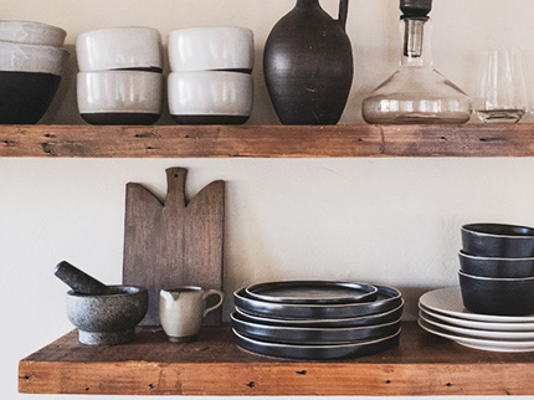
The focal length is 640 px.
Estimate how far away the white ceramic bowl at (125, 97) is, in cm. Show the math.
Endpoints: (76, 97), (163, 97)
Actual size ≈ 15.0 cm
Apparent size = 163 − 76 = 87 px
Distance from the camera = focal length × actual size ÷ apparent size = 640 × 15.0 ÷ 87 = 110.3 cm
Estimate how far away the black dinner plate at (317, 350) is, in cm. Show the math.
Endpoints: (236, 344), (397, 344)
Actual size ≈ 25.4 cm
Apparent size = 397 − 236 = 161 px
Distance from the camera = focal length × actual size ÷ apparent size = 640 × 25.4 ÷ 161 = 101.0 cm
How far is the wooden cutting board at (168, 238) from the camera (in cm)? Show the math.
Endpoints: (146, 186), (142, 326)
Actual size ≈ 26.7 cm
Apparent size = √((146 − 142)² + (326 − 186)²) = 140 px
Distance from the camera = focal length × actual size ÷ apparent size = 640 × 26.7 ÷ 140 = 122.1 cm
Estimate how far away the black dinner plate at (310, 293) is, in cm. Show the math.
Endpoints: (243, 291), (376, 291)
Actual size ≈ 23.9 cm
Apparent size = 376 − 243 = 133 px
Distance from the camera = focal length × actual size ÷ apparent size = 640 × 23.9 ÷ 133 = 115.0 cm
